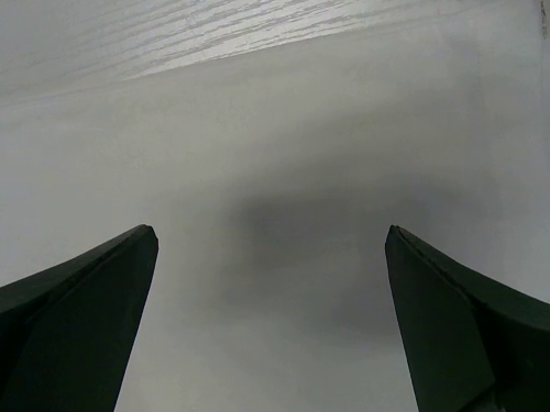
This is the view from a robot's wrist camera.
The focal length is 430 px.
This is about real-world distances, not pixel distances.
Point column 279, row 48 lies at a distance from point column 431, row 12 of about 67 mm.
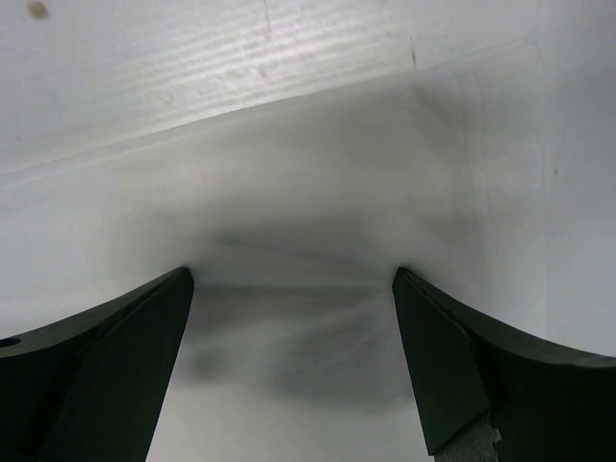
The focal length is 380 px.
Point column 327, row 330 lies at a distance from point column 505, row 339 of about 85 mm.
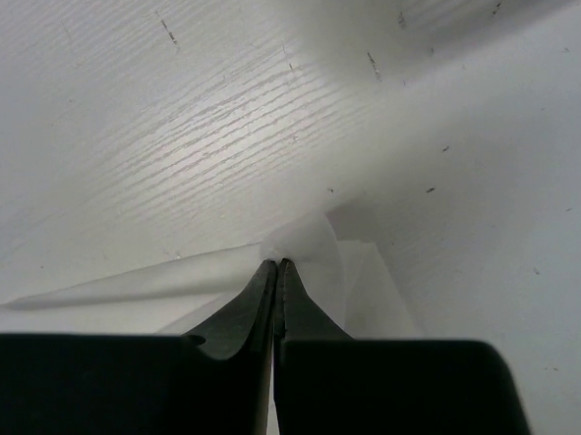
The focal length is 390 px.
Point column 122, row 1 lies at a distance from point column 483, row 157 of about 196 mm.
